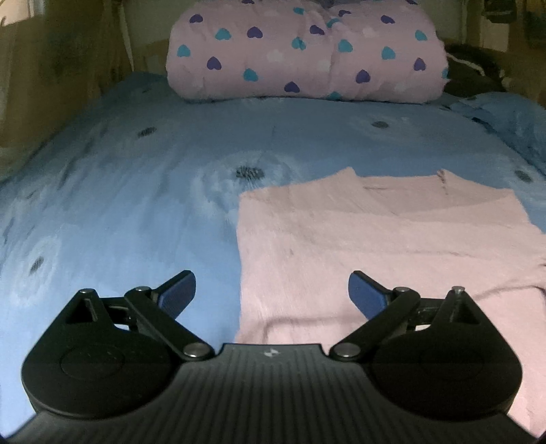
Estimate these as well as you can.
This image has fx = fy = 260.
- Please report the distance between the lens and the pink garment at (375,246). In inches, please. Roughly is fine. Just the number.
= 10
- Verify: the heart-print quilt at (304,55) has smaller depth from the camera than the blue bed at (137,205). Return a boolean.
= false
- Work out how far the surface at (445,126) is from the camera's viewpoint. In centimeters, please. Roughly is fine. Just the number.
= 53
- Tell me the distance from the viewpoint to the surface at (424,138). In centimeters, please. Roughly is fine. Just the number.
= 48
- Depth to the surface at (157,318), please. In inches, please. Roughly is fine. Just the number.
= 3
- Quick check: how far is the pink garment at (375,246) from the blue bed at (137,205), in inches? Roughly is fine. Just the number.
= 13
